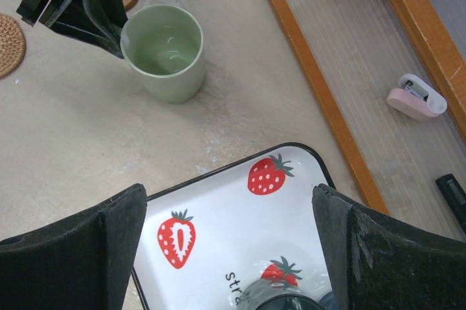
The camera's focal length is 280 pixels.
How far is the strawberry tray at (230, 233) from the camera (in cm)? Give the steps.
Actual size ≈ 15.5 cm
Opposite edges: (225, 166), (241, 293)
Size in the image = √((241 − 225)² + (293 − 166)²) = 128 px
Depth = focal length × actual size / size in the image = 280 × 15.5 / 128 = 33.9 cm
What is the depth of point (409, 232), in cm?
8.2
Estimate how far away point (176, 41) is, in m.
0.362
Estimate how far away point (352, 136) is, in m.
0.364
